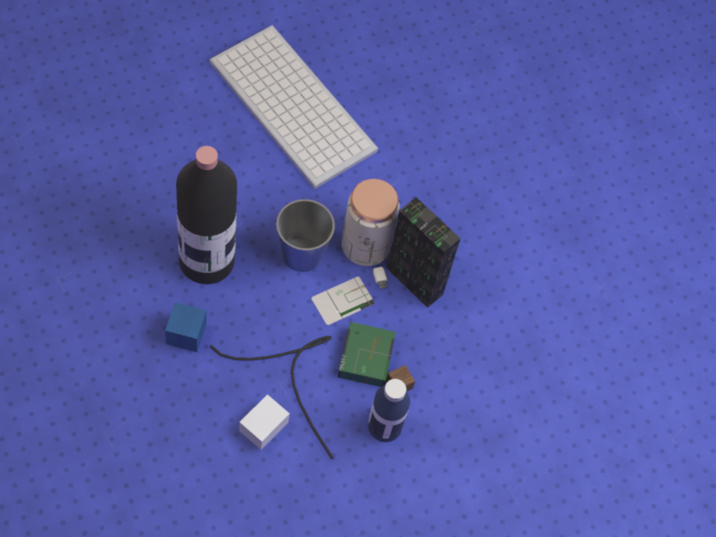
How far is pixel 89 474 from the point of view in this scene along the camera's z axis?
218.4cm

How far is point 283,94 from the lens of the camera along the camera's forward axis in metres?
2.50

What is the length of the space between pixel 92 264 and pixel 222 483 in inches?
16.36

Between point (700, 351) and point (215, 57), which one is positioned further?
point (215, 57)

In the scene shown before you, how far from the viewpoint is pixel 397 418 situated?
7.119ft

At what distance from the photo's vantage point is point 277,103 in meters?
2.49

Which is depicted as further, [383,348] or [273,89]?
[273,89]

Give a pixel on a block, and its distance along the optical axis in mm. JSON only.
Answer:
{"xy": [264, 422], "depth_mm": 2208}

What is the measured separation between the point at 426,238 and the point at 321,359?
0.26 m

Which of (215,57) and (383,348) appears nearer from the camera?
(383,348)

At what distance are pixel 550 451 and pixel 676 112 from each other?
67.9 centimetres

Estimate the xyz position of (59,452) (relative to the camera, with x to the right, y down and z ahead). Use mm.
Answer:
(-438, 270, 2195)

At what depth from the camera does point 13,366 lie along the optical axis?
2252mm

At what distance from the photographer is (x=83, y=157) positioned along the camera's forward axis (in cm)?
243.2

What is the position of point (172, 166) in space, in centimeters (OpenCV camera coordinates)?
(-30.2, -16.6, 243.9)

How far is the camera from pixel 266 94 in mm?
2500

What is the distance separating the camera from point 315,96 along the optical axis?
251.1 cm

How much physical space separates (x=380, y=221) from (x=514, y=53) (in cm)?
51.9
